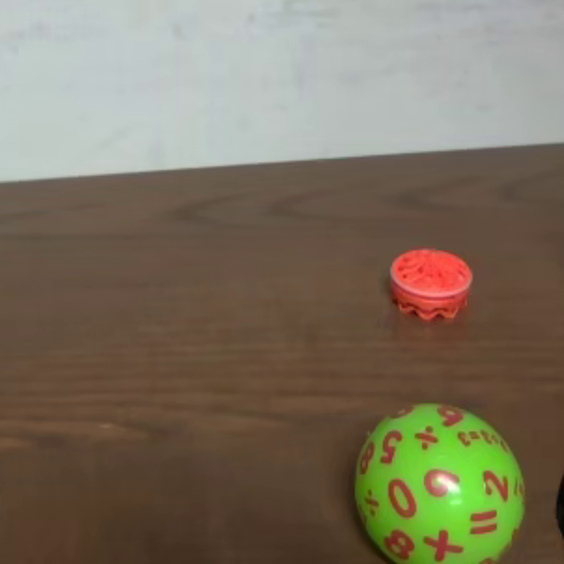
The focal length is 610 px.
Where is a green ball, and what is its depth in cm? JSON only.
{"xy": [437, 465], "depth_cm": 21.7}
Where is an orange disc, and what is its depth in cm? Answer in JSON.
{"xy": [430, 273], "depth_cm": 39.1}
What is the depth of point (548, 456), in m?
0.29
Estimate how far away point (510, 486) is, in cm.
21.8
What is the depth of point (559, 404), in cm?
32.2
